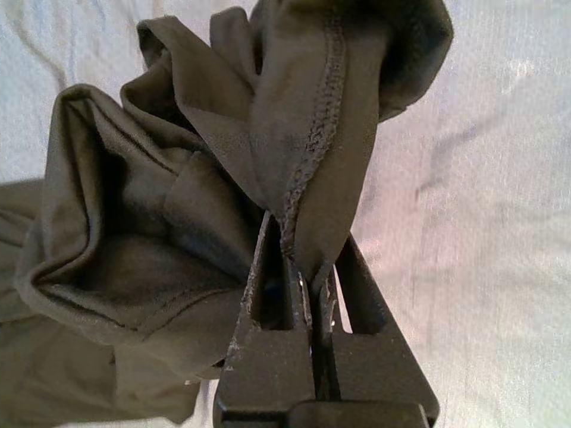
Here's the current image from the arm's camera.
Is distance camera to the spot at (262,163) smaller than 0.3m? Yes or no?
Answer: yes
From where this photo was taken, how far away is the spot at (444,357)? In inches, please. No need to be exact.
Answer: Roughly 15in from the viewpoint.
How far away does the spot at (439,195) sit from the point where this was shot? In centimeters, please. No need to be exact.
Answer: Roughly 38cm from the viewpoint.
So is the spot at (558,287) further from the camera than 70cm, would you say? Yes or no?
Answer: no
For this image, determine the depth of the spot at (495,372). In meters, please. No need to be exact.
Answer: Maybe 0.39m.
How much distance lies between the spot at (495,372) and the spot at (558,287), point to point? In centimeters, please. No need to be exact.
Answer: 11cm or so.
